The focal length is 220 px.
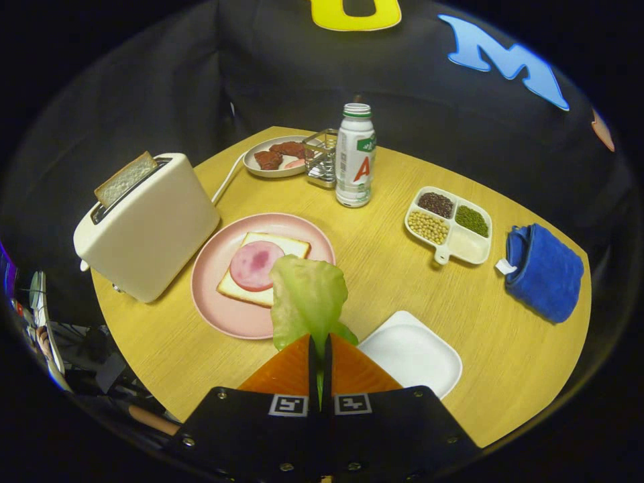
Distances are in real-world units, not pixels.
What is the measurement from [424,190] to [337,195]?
18.8 cm

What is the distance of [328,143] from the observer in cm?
43.3

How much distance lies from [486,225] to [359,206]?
10.58 inches

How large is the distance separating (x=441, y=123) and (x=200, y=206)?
60.9 cm

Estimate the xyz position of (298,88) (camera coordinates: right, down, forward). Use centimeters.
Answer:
(-7.6, -58.3, 55.1)

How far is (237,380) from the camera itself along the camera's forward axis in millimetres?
217

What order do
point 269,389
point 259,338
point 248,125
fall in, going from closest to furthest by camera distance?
point 269,389
point 259,338
point 248,125

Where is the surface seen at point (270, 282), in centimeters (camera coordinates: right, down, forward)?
(-7.0, 6.2, 28.3)

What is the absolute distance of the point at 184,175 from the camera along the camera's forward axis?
26.4 cm

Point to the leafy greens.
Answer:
[308, 298]

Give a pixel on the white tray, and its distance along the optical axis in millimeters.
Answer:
(413, 352), 228 millimeters

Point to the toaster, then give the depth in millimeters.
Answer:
[152, 224], 238 millimeters

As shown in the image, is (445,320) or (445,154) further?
(445,154)

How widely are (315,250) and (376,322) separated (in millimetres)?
151

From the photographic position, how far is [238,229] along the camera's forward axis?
0.355m

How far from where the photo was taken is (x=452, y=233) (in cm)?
34.2

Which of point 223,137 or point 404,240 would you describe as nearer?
point 404,240

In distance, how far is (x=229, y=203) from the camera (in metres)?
0.452

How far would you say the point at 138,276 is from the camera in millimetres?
239

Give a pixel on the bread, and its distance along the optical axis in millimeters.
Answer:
(282,245), 334 millimeters

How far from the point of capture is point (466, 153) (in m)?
0.467
